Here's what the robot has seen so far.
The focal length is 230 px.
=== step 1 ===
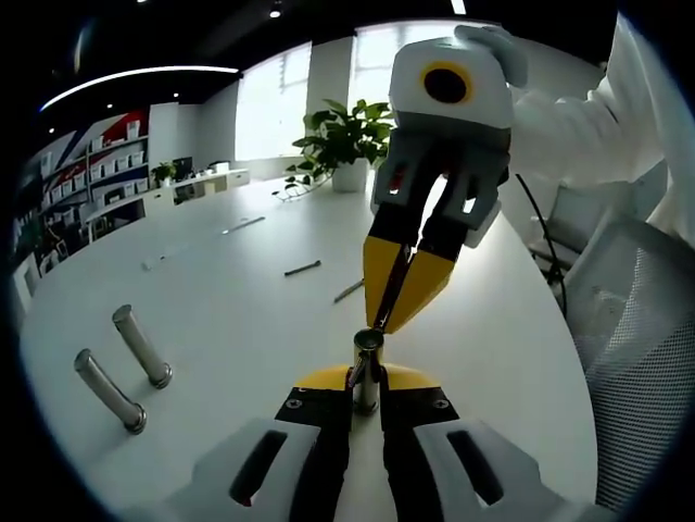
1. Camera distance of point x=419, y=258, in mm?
113
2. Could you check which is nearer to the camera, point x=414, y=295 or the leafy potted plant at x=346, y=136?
point x=414, y=295
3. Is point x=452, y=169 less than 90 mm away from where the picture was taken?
No
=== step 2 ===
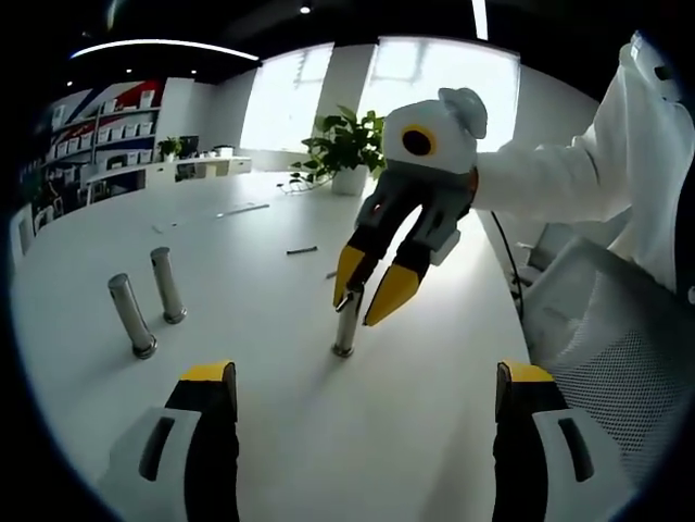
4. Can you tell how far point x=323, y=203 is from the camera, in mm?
662
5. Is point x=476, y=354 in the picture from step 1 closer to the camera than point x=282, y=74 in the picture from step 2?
Yes
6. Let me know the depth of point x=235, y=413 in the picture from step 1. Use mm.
107
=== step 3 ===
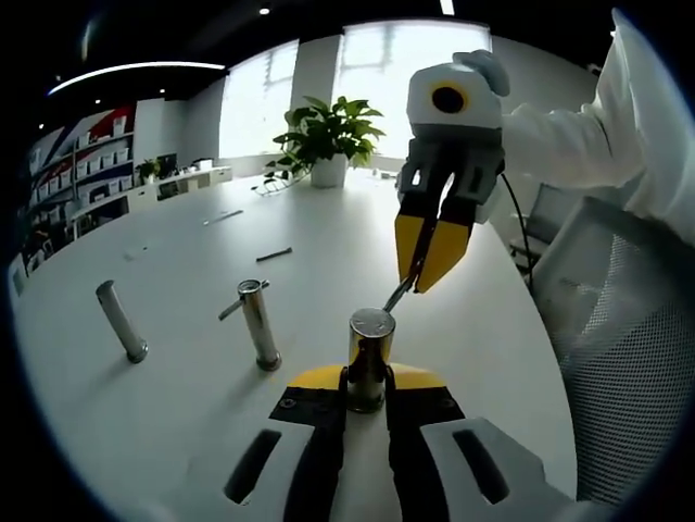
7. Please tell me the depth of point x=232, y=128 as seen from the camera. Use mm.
2928
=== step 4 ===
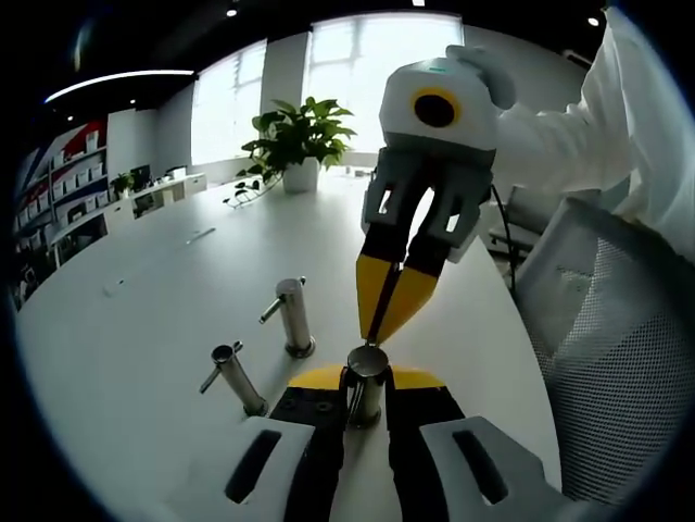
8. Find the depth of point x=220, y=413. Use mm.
115
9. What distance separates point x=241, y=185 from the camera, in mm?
602
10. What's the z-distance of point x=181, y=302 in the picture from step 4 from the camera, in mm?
215
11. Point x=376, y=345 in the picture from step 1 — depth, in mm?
101
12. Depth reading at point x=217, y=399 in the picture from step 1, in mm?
113
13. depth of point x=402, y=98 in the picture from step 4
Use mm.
101
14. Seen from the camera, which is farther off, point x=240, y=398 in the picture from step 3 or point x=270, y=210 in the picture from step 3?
point x=270, y=210 in the picture from step 3
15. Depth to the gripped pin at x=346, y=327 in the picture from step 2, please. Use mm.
165
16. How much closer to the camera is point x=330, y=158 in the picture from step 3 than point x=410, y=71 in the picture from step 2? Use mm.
1227
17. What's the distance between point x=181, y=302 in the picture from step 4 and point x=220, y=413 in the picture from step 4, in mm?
168
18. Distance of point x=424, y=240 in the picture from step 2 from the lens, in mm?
162
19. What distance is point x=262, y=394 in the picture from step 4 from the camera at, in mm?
137
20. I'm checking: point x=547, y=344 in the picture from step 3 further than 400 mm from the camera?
No
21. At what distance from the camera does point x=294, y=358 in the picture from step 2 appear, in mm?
162
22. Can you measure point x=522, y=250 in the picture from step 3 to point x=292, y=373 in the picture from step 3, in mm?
1718
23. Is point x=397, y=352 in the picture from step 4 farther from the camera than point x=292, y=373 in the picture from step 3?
Yes
